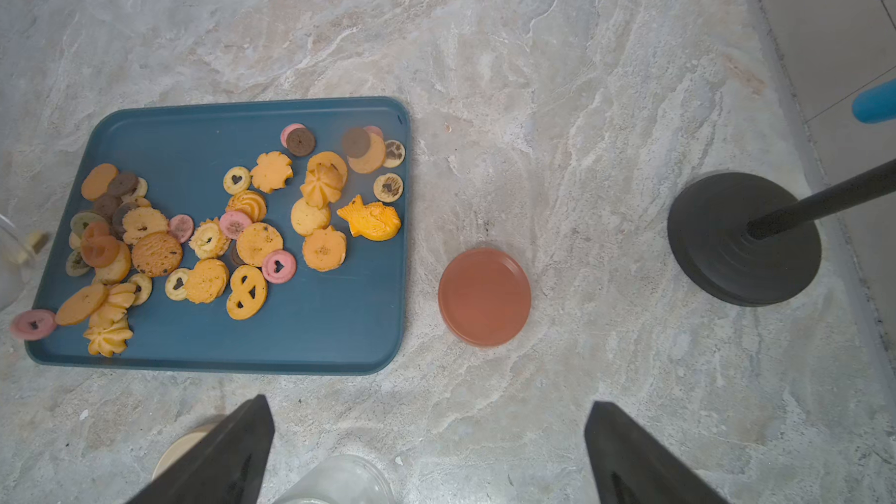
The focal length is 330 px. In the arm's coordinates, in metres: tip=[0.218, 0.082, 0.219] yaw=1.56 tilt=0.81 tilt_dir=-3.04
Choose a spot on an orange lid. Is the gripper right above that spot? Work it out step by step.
Orange lid: at (483, 286)
Going straight down, the gripper lands at: (455, 374)
Offset right in the picture: about 0.026 m
Offset up in the picture: about 0.069 m
Picture right, in the arm's axes = (cos(yaw), sin(yaw)) = (cos(1.56), sin(1.56)) = (0.011, 1.000)
Picture up, in the arm's axes = (-sin(yaw), cos(yaw)) = (-1.000, 0.011)
Move = offset right * picture right + offset up * picture up = 0.026 * (0.011, 1.000) + 0.069 * (-1.000, 0.011) = (-0.069, 0.027) m
Goal = tip + move = (0.218, 0.082) + (-0.069, 0.027) = (0.149, 0.109) m
Length of the move = sqrt((-0.069)^2 + 0.027^2) = 0.074 m
Lined up (within 0.02 m)? 0.074 >= 0.02, so no
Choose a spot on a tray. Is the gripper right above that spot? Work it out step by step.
Tray: at (325, 326)
Going straight down, the gripper lands at: (455, 374)
Offset right in the picture: about -0.123 m
Offset up in the picture: about 0.037 m
Picture right, in the arm's axes = (cos(yaw), sin(yaw)) = (cos(1.56), sin(1.56)) = (0.011, 1.000)
Picture up, in the arm's axes = (-sin(yaw), cos(yaw)) = (-1.000, 0.011)
Move = offset right * picture right + offset up * picture up = -0.123 * (0.011, 1.000) + 0.037 * (-1.000, 0.011) = (-0.038, -0.123) m
Goal = tip + move = (0.218, 0.082) + (-0.038, -0.123) = (0.180, -0.041) m
Length of the move = sqrt((-0.038)^2 + (-0.123)^2) = 0.129 m
Lined up (within 0.02 m)? 0.129 >= 0.02, so no
